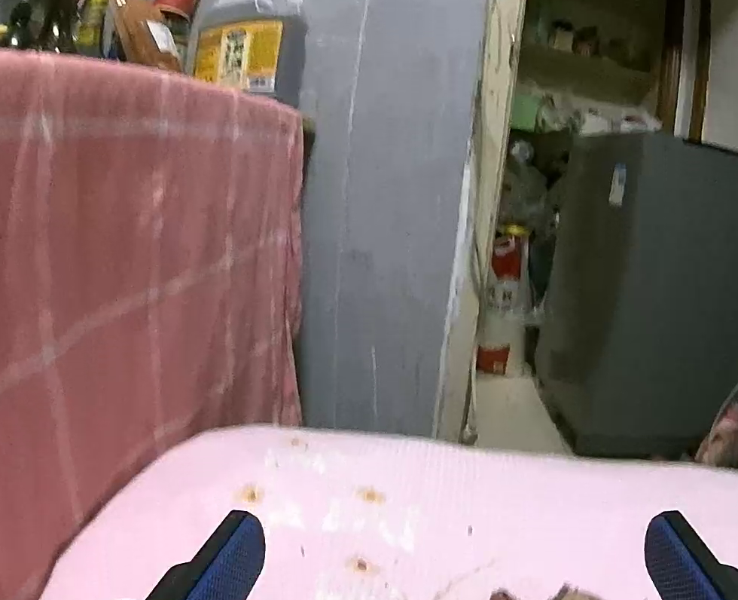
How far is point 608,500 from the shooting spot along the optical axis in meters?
0.240

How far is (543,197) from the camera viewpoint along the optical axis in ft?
4.903

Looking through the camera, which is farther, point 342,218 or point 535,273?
point 535,273

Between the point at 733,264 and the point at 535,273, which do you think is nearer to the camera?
the point at 733,264

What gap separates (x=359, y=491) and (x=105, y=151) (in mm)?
239

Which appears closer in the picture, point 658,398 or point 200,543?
point 200,543

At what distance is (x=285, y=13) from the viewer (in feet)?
1.628

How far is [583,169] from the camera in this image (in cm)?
117.4

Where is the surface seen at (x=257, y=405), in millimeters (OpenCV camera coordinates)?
(-121, 108, 473)

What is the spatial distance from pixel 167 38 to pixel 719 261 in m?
1.167

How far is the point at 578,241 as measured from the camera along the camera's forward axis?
47.10 inches

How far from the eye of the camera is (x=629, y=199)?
0.896 meters

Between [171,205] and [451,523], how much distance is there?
0.874 feet

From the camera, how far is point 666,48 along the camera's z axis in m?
1.431

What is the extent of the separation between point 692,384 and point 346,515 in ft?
3.641

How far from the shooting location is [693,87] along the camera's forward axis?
136.7cm

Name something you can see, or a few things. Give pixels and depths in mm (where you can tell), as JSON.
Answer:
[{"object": "open doorway", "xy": [636, 176], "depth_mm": 860}, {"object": "large oil jug", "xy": [247, 27], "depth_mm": 489}, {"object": "grey appliance", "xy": [665, 291], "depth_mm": 907}, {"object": "pink checked cloth", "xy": [56, 252]}, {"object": "pink flowered table", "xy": [523, 501], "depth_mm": 245}]

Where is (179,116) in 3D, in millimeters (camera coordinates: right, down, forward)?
(-130, -126, 277)
